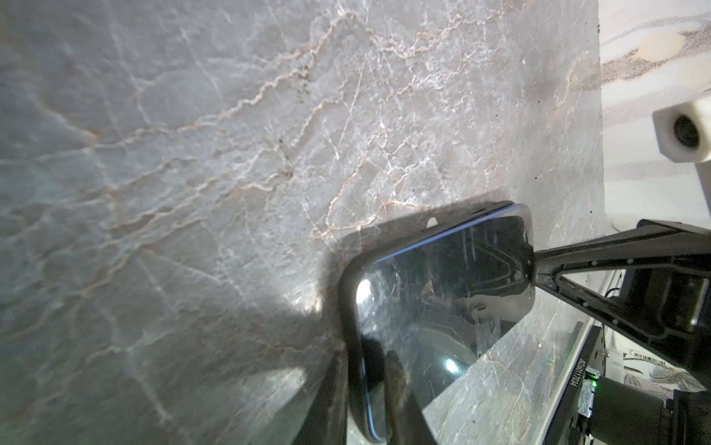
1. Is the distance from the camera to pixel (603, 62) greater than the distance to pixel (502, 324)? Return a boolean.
true
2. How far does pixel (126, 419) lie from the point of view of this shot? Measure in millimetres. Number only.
61
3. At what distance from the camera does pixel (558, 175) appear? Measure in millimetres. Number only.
254
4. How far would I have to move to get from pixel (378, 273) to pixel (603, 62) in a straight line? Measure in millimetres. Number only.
574
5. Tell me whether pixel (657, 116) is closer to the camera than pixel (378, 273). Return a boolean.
false
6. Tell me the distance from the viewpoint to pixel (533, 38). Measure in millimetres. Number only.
207
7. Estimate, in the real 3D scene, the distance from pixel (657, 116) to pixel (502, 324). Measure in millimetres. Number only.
492
